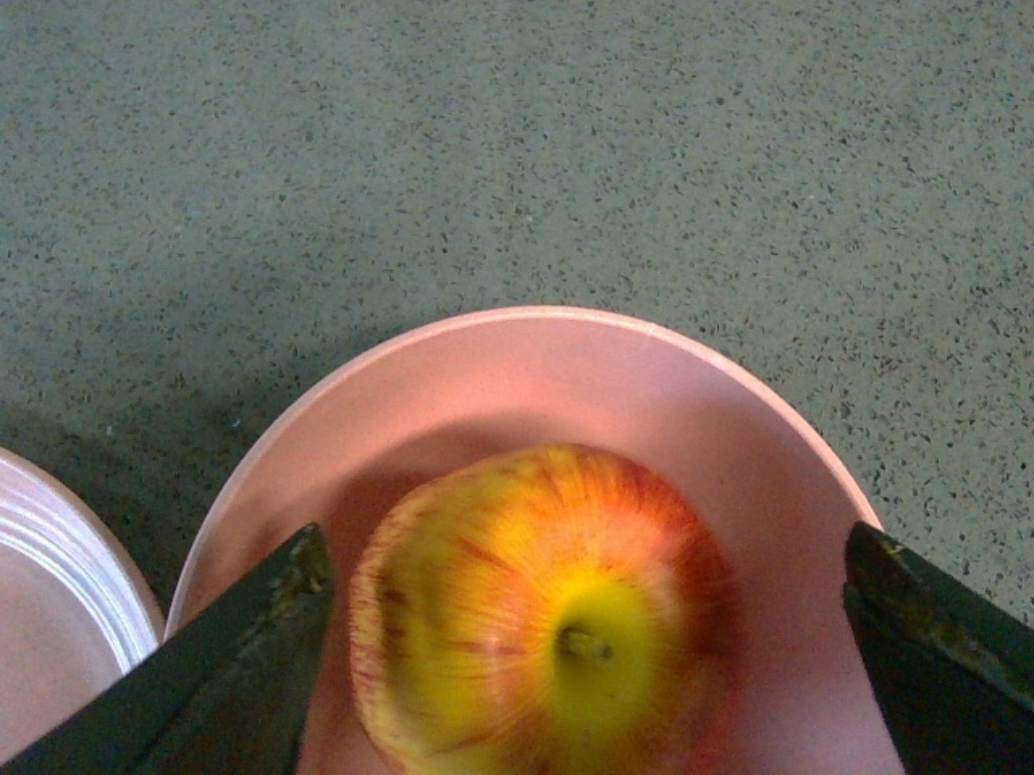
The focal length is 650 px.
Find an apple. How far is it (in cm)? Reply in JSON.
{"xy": [543, 606], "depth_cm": 10.3}
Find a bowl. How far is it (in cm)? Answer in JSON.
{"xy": [464, 388], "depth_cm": 14.0}
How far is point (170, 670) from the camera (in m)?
0.068
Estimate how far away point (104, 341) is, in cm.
19.0
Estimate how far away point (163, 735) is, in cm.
6.1
